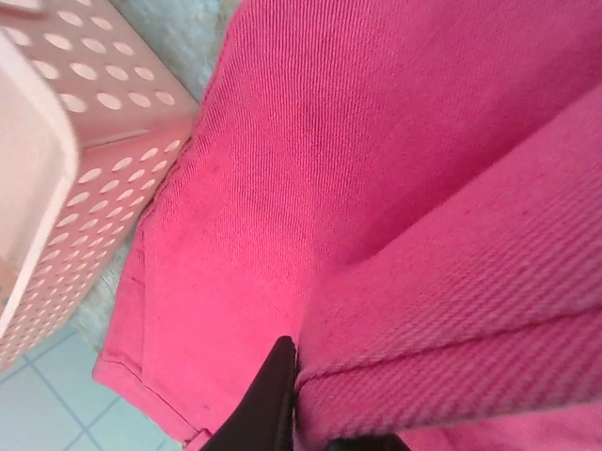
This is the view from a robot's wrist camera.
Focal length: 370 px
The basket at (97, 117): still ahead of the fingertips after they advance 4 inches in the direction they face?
no
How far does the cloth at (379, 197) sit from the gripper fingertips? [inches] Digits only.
3.3
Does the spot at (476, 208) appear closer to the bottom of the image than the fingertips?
no
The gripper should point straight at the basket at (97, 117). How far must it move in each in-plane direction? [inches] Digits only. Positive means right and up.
-2.9, 2.0
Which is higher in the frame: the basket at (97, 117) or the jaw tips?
the basket at (97, 117)
